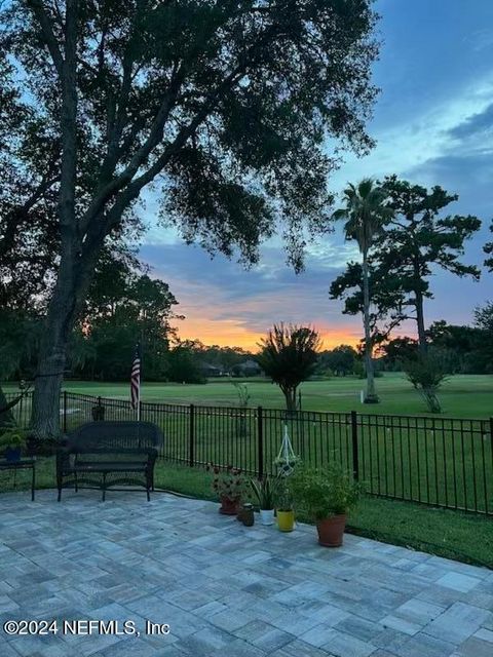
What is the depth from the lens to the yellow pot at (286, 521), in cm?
503.1
